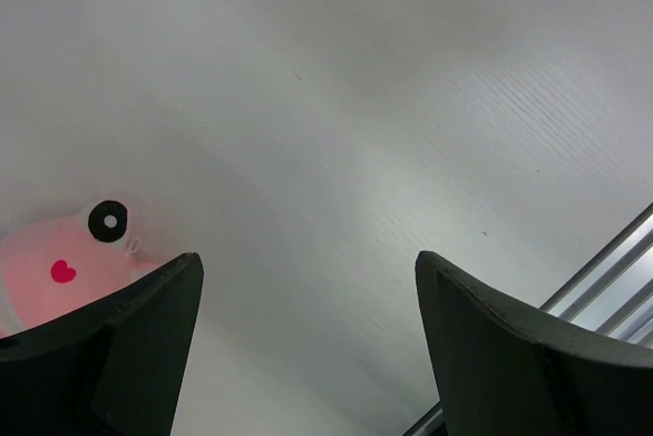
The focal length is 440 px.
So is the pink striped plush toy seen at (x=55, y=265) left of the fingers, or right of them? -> left
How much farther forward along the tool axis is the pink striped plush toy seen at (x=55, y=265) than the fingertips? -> about 73 millimeters
